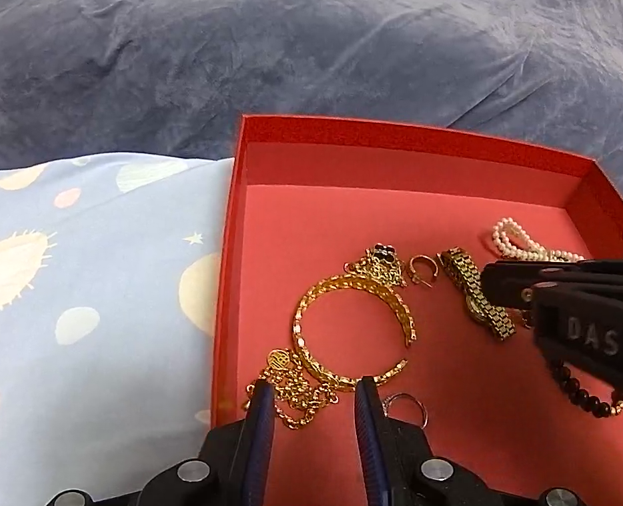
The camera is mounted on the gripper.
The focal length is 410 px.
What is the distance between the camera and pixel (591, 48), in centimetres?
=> Approximately 68.8 cm.
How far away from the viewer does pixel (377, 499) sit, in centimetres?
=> Approximately 7.2 cm.
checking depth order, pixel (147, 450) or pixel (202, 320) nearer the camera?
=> Pixel (147, 450).
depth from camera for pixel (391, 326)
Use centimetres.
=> Approximately 19.1 cm.
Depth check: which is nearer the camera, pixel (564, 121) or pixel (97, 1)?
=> Pixel (97, 1).
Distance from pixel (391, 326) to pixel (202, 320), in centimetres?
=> Approximately 8.8 cm.
